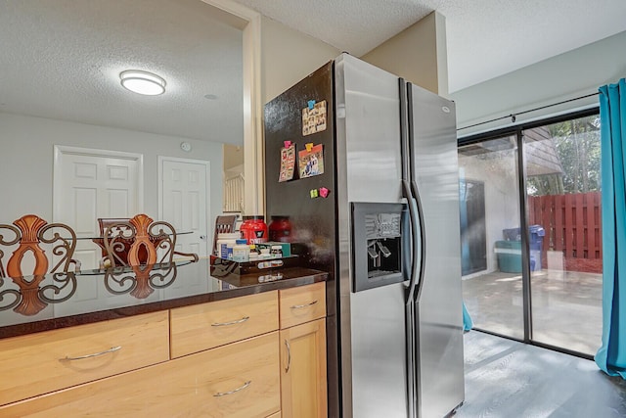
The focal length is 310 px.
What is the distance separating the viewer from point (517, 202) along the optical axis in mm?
3070

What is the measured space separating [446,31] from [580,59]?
47.1 inches

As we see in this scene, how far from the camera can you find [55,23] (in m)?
2.16

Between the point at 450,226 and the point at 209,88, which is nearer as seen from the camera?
the point at 450,226

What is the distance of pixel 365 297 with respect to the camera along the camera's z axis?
142cm

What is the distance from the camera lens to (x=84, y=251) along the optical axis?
4.27m

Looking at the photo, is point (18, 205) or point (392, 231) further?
point (18, 205)

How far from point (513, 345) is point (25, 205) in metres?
5.77

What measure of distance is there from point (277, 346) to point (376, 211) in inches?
29.0

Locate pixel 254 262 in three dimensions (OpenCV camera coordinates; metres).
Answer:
(-0.28, 0.26, 1.49)

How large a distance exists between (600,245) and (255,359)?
2963mm

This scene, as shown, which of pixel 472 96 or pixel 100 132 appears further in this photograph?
pixel 100 132

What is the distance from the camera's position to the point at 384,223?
1.51 metres

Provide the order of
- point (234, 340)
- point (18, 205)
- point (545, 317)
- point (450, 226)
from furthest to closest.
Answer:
point (18, 205)
point (545, 317)
point (450, 226)
point (234, 340)

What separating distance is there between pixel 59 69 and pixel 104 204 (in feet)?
7.10

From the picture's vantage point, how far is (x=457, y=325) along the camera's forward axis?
6.15ft

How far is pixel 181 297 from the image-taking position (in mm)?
1047

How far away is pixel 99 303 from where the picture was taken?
0.97 m

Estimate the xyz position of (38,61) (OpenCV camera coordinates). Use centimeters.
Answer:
(-235, -126, 265)

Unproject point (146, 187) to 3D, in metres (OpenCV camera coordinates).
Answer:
(-2.56, -0.33, 4.75)

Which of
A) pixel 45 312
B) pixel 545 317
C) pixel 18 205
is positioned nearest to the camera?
pixel 45 312

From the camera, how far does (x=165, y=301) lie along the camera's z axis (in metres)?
1.00

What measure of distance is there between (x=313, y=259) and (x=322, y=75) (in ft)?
2.91
